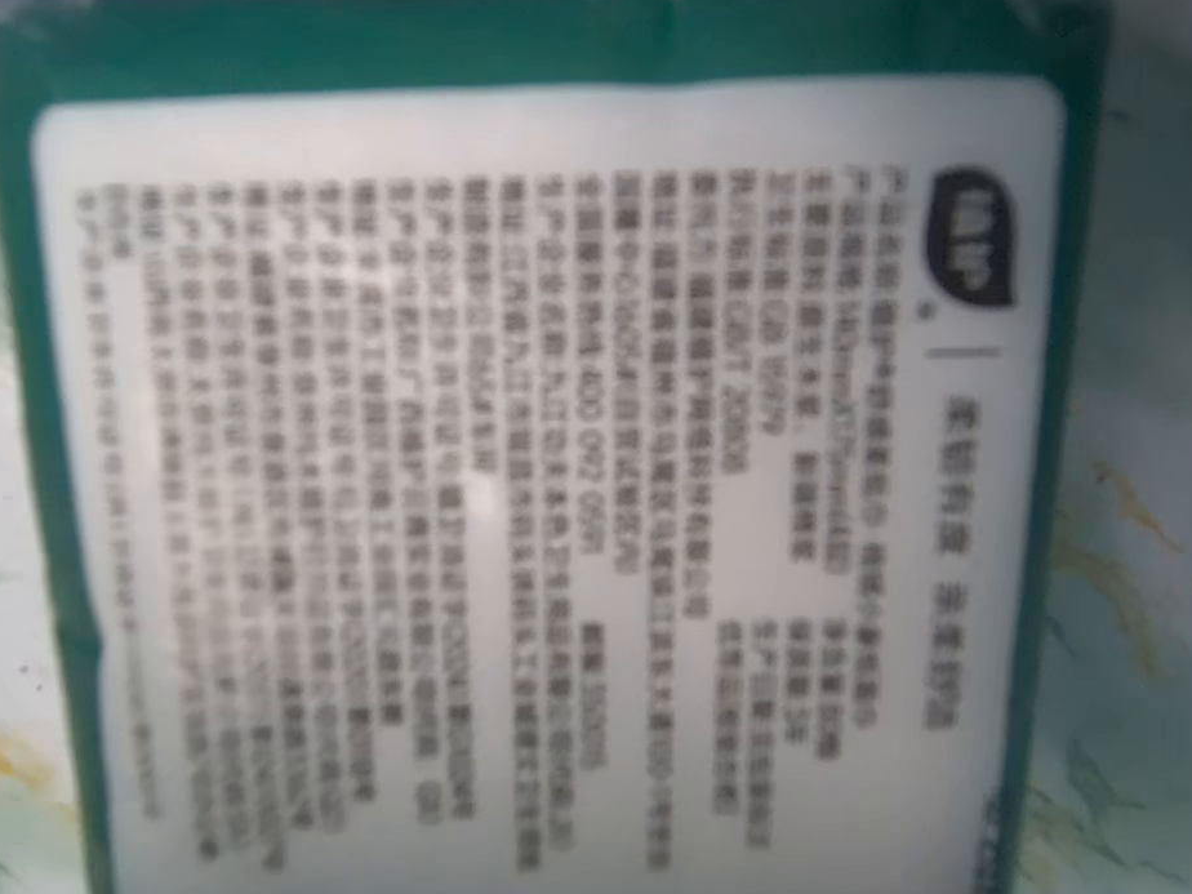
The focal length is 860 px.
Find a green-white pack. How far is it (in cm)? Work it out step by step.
Location: (543, 316)
Edge pixels: (60, 633), (1035, 623)
Span in the image = √((1035 − 60)² + (633 − 623)²) = 975 px
Physical span ≈ 8.0 cm
Depth = focal length × physical span / span in the image = 860 × 8.0 / 975 = 7.1 cm
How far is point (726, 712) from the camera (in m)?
0.072
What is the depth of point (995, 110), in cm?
6.2
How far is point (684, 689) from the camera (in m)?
0.071
